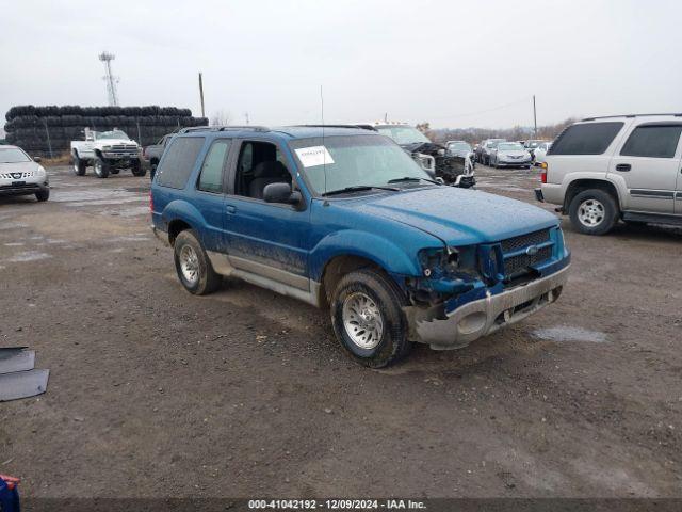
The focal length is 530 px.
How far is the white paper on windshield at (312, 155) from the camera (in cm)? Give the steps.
Endpoints: (298, 158), (330, 153)
Real size ≈ 28.2 cm
Size in pixels = √((330 − 298)² + (158 − 153)²) = 32 px
Distance from the camera = focal length × real size ÷ size in pixels = 530 × 28.2 ÷ 32 = 467.1 cm
